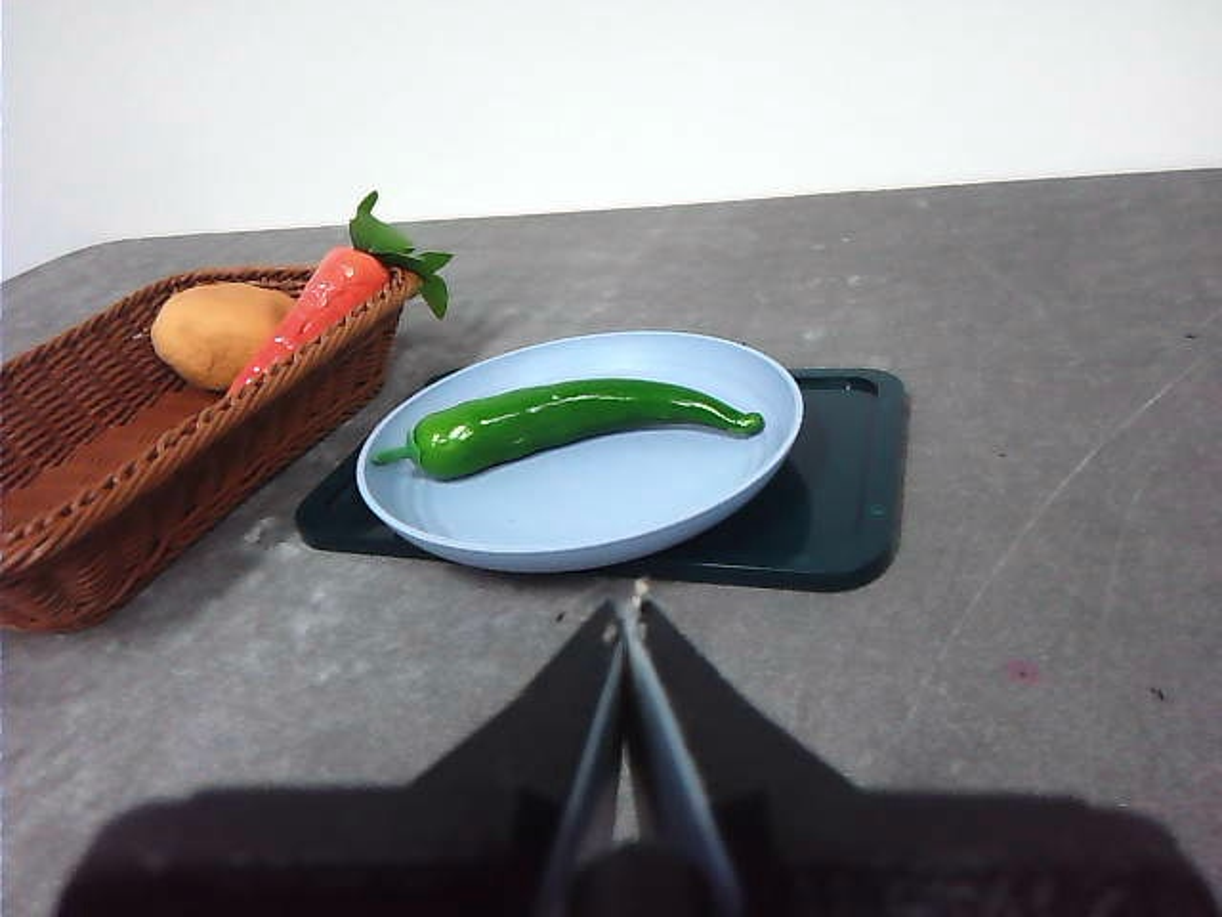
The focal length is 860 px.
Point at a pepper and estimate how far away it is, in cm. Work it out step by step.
Pixel: (568, 419)
Edge pixels: (396, 447), (721, 399)
Size in pixels = sqrt((721 - 396)^2 + (447 - 399)^2) = 329 px
Physical size ≈ 15.4 cm
Depth = focal length * physical size / size in pixels = 860 * 15.4 / 329 = 40.3 cm
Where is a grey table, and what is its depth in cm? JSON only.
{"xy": [1070, 384], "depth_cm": 40.5}
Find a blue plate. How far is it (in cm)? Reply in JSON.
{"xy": [573, 507], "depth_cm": 37.3}
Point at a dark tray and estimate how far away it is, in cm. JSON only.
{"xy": [842, 501], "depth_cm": 35.1}
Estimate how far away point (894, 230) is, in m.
0.611
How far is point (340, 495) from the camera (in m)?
0.416
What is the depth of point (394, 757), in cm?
27.8
